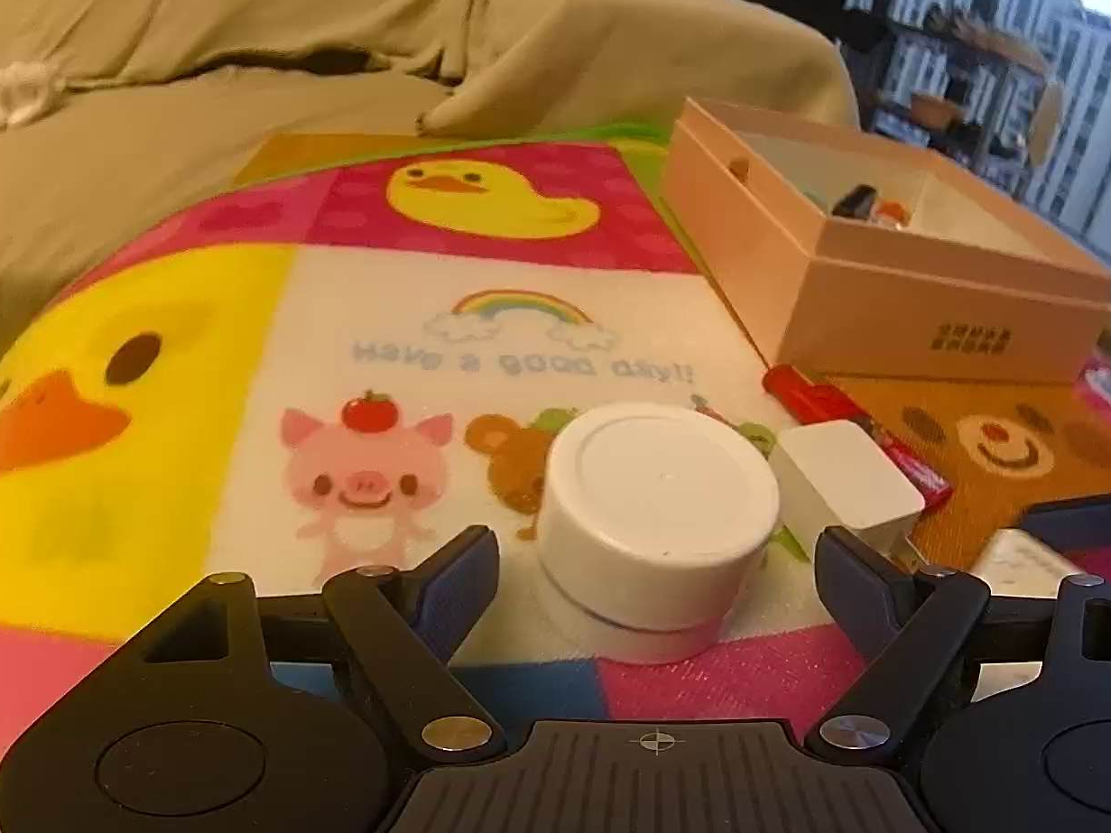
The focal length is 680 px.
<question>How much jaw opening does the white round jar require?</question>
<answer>around 4.9 centimeters</answer>
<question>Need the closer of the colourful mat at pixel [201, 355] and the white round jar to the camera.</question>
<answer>the white round jar</answer>
